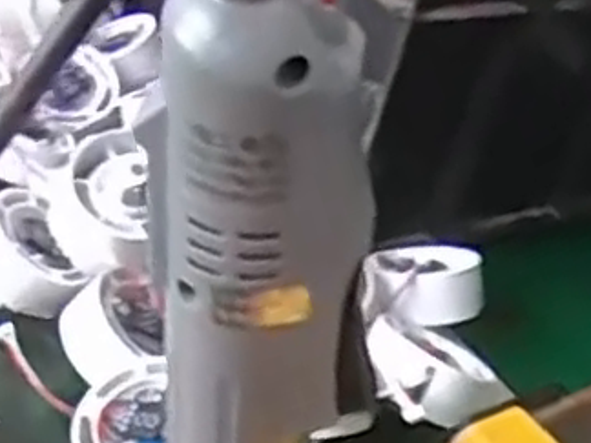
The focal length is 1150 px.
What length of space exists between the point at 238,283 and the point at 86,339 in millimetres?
242

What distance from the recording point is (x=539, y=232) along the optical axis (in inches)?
25.55

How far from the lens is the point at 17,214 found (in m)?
0.492

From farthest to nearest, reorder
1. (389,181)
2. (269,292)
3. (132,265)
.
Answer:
(389,181) > (132,265) > (269,292)

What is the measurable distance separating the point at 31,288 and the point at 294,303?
0.273 meters

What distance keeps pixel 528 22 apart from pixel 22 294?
0.257 metres

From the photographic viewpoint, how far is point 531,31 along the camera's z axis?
0.538 meters

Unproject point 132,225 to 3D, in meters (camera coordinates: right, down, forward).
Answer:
(-0.066, 0.001, 0.464)

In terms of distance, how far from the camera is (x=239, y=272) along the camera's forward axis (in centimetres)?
22.1

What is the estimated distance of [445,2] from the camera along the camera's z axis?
49.6cm

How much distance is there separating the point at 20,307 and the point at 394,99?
19.0cm

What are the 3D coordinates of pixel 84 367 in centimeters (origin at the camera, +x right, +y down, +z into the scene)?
(-8.2, 5.6, 44.6)

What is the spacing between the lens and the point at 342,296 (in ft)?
0.755

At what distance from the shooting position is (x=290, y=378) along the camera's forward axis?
0.241 metres

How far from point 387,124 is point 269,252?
326mm

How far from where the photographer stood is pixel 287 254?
0.218 meters

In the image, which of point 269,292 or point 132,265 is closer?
point 269,292

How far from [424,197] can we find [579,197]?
0.398ft

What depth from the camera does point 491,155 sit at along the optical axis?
1.940ft

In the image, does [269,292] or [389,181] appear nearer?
[269,292]

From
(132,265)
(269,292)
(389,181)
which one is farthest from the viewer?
(389,181)

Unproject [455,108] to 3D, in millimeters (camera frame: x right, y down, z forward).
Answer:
(75, -54, 549)
